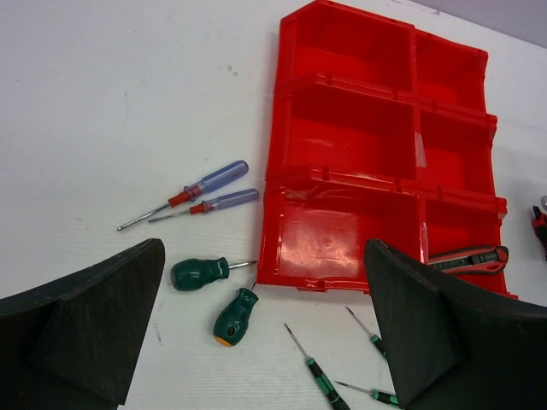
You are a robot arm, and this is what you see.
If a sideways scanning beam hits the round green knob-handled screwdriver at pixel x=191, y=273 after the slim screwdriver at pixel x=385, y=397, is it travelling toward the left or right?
Left
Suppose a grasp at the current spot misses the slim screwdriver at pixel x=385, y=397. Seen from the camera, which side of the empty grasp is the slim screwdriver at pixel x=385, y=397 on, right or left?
Right
